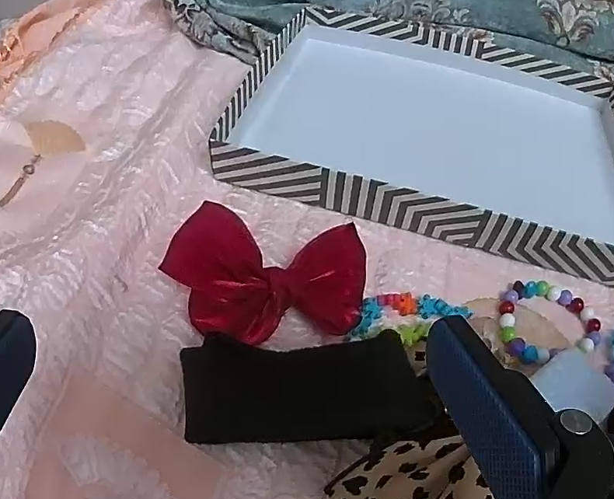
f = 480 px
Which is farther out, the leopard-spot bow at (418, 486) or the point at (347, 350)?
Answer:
the point at (347, 350)
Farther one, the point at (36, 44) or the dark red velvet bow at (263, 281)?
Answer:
the point at (36, 44)
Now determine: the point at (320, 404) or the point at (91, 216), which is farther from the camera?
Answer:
the point at (91, 216)
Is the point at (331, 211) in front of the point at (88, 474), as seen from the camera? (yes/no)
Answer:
no
